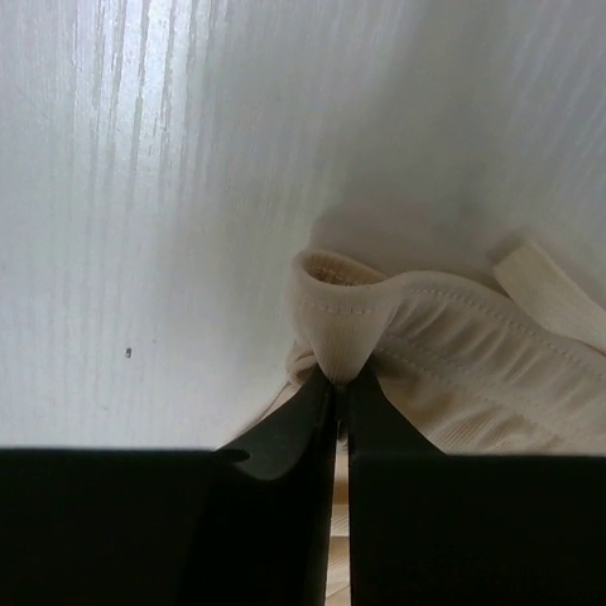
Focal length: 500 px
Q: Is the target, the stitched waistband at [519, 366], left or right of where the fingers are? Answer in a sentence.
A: With the gripper as reference, the stitched waistband at [519, 366] sits to the right.
